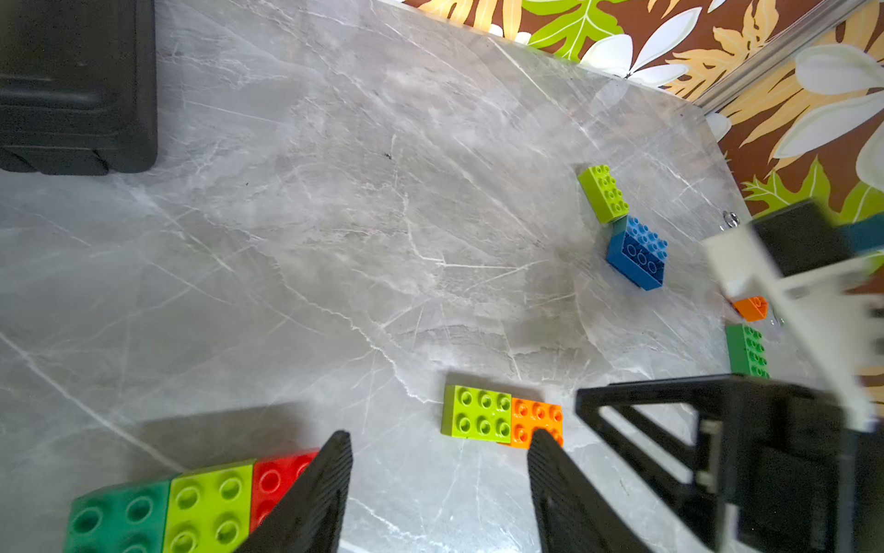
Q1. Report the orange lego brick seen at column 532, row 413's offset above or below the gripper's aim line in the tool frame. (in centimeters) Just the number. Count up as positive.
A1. -11.1

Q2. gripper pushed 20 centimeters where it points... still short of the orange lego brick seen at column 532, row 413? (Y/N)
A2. N

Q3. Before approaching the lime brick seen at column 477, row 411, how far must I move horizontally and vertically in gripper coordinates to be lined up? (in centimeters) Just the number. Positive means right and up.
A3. (2.7, -9.6)

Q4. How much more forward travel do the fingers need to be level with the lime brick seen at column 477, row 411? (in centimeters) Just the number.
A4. 9.5

